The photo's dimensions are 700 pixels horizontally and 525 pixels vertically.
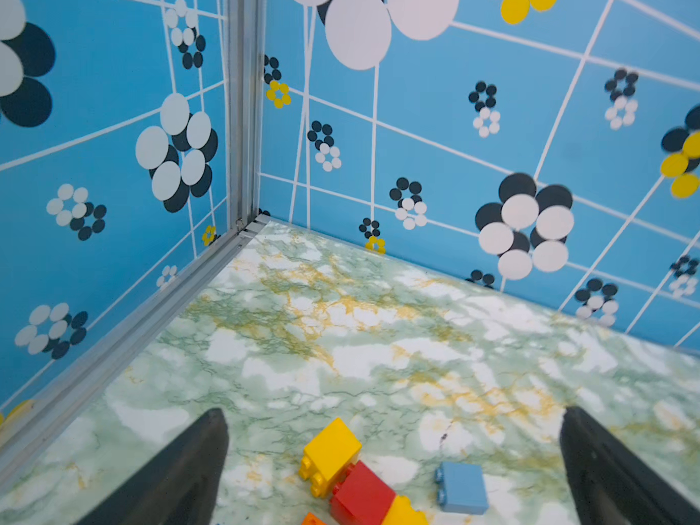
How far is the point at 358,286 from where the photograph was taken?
515mm

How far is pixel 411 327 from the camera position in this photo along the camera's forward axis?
1.533 ft

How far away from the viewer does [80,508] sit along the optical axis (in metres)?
0.287

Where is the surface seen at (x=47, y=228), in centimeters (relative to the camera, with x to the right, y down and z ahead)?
(-26.6, -3.0, 33.4)

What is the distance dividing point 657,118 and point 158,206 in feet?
2.135

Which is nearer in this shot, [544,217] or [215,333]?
[215,333]

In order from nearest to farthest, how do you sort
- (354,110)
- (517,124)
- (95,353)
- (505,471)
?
(505,471) → (95,353) → (517,124) → (354,110)

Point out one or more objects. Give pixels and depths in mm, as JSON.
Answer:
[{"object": "pale blue brick", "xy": [462, 487], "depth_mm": 308}, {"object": "red brick", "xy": [363, 494], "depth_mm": 282}, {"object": "yellow brick", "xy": [332, 452], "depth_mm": 302}]

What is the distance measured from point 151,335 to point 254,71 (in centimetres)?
35.7

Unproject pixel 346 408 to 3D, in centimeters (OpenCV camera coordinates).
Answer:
(0.0, 13.9, 36.8)

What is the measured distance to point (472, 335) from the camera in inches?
18.41

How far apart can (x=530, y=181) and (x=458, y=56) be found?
203 millimetres

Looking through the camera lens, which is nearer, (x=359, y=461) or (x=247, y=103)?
(x=359, y=461)

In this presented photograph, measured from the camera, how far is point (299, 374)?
0.391m

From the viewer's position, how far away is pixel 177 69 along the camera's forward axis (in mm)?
406

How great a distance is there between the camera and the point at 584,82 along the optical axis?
395 mm

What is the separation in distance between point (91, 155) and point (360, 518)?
0.382 metres

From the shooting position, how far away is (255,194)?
2.045 feet
